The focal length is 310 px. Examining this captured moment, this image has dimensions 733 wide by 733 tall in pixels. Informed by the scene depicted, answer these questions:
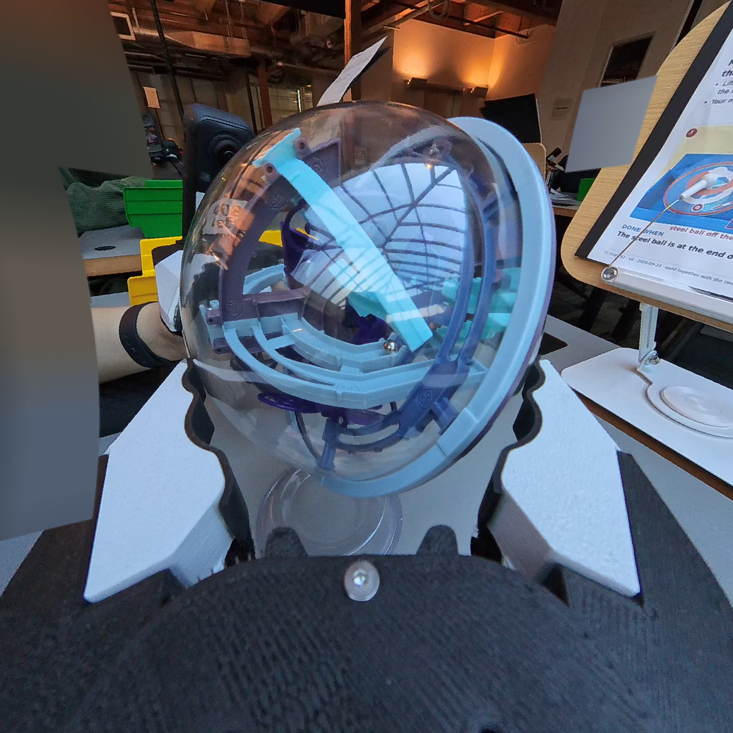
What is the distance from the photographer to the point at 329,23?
16.338ft

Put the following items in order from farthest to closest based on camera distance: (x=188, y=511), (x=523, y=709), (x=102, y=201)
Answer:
(x=102, y=201)
(x=188, y=511)
(x=523, y=709)

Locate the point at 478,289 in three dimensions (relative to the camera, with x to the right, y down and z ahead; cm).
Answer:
(3.5, -2.4, 9.7)

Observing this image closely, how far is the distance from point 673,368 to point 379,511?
0.431m

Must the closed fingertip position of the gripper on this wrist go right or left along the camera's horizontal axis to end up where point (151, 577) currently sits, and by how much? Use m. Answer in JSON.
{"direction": "left", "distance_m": 0.036}

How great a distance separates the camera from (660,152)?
281 millimetres

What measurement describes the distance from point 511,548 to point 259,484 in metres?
0.242

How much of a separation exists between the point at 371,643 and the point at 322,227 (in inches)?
4.07

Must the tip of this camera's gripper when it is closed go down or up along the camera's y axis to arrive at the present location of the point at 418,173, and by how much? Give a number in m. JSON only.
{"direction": "up", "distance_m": 0.049}

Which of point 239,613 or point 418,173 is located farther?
point 418,173

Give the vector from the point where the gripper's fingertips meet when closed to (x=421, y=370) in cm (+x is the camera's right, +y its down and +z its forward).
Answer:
(1.9, 1.4, -5.5)

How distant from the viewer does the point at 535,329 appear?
0.090 meters

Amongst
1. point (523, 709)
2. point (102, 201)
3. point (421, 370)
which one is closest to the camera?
point (523, 709)

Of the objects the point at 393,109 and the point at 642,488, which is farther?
the point at 393,109

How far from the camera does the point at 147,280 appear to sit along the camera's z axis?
1.276ft

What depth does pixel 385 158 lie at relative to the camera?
0.101 meters

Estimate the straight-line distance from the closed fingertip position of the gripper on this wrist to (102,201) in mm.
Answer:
934

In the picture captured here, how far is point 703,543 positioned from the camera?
22.7cm

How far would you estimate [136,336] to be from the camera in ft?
0.830

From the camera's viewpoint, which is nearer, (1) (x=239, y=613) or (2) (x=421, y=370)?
(1) (x=239, y=613)

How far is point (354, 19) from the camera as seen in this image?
403.3 centimetres

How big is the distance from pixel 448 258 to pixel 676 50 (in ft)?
1.312

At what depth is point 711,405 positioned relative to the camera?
0.334 metres

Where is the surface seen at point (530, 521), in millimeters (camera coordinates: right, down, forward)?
(33, 31, 62)

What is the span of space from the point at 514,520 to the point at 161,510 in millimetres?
74

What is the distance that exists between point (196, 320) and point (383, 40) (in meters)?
1.218

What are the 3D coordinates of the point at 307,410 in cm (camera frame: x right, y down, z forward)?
(-2.1, 1.5, 10.7)
